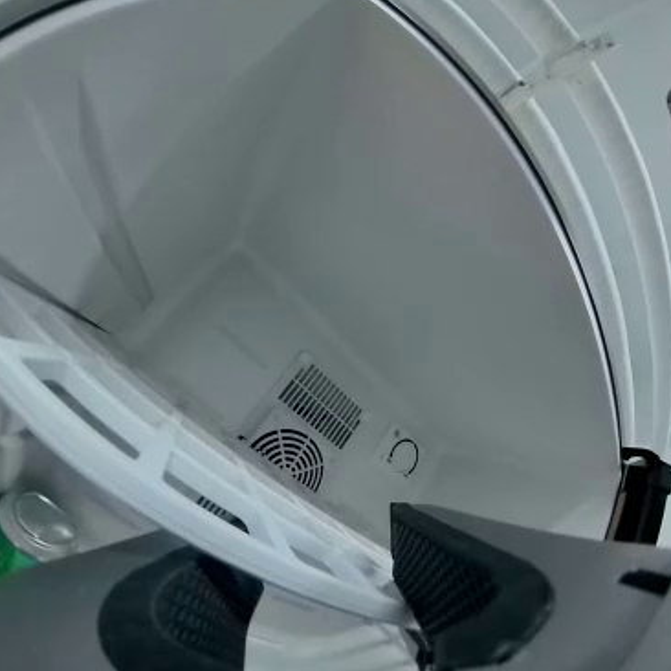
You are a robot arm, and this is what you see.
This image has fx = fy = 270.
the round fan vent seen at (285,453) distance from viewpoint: 22.8cm.
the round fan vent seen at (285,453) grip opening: 3.9cm.
